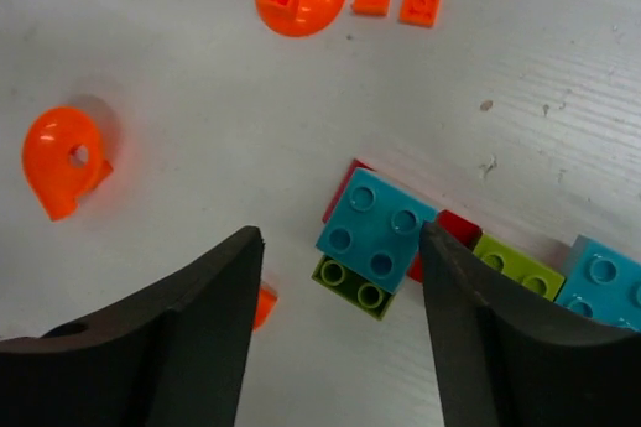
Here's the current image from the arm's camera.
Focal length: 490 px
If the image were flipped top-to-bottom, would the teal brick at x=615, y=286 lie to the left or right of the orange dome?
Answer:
Right
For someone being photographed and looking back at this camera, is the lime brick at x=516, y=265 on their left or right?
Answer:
Left
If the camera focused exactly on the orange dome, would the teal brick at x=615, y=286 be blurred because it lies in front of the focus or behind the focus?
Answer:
In front of the focus
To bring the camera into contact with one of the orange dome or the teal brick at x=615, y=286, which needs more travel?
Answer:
The orange dome
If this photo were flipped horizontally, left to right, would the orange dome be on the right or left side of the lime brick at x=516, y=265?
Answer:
Right
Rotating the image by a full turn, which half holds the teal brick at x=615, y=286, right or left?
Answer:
Right
